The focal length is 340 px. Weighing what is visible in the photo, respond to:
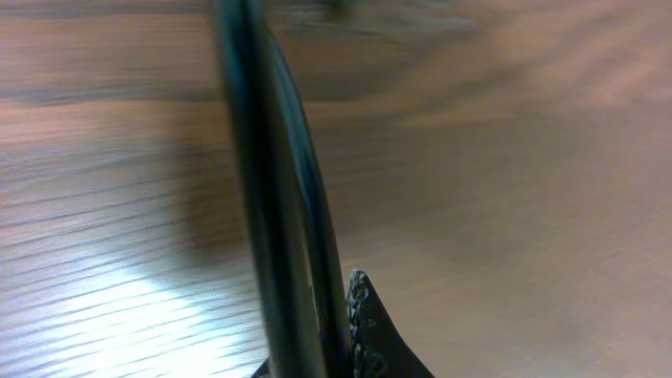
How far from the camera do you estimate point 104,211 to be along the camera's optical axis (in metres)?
0.110

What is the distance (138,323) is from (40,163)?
60 mm

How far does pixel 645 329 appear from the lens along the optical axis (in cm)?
20.0

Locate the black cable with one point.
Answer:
(267, 180)

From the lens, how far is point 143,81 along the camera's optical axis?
0.364 ft

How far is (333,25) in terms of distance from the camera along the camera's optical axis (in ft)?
0.425

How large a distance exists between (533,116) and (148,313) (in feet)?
0.605

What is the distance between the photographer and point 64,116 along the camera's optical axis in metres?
0.105

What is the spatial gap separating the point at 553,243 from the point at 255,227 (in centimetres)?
15.0

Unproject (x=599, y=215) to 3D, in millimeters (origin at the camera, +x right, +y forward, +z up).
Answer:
(143, 182, -15)

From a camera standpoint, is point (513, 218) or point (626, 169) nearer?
point (513, 218)

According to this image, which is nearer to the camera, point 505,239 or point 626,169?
point 505,239

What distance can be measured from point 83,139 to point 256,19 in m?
0.070

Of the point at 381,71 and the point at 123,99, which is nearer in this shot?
the point at 123,99

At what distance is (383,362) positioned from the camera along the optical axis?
54mm

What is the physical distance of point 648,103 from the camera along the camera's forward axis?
0.188 meters

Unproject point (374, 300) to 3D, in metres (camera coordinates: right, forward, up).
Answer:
(0.009, 0.077, -0.026)

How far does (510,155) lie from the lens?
161 millimetres
